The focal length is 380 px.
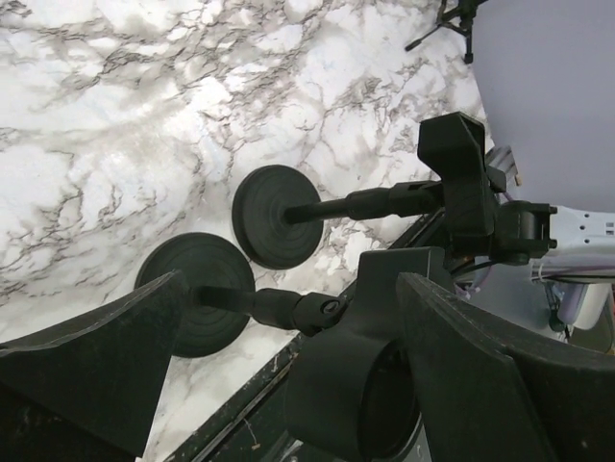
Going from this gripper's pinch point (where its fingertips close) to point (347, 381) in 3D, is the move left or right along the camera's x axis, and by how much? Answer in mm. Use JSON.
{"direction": "right", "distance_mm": 20}

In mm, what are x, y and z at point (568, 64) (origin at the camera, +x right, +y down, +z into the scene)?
(456, -302, 657)

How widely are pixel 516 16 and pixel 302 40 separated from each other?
0.475m

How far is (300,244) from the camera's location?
1.313 feet

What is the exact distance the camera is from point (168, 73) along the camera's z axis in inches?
13.07

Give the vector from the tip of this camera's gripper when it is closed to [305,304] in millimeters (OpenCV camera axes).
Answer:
(4, 20, 62)

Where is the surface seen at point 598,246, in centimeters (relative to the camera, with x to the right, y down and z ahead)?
(36.7, 1.4, 47.4)

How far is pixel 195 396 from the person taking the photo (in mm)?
334

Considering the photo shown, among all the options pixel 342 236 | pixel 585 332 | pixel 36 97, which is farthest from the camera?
pixel 585 332

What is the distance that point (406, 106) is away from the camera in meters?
0.568

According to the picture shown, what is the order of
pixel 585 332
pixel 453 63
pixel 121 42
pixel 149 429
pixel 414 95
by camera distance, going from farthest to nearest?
pixel 585 332, pixel 453 63, pixel 414 95, pixel 121 42, pixel 149 429

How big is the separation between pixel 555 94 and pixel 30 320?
0.844 m

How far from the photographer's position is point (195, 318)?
320 mm

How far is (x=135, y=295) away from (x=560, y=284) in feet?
3.364

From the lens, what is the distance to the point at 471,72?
0.716 metres

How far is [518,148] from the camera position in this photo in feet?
2.576

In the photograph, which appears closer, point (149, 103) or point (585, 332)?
point (149, 103)

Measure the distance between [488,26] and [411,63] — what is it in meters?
0.249

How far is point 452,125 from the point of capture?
20.8 centimetres

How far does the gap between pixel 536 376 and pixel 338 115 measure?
0.445 m

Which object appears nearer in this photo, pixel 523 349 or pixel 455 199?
pixel 523 349

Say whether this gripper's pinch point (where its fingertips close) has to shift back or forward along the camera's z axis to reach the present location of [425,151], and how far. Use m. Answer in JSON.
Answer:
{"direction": "forward", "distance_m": 0.075}

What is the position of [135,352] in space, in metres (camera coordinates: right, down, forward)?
(-0.049, 0.033, 0.105)

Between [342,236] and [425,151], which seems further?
[342,236]

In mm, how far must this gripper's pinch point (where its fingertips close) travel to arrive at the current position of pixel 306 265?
276

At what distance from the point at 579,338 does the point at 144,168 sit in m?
1.355

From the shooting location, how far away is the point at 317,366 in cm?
14.8
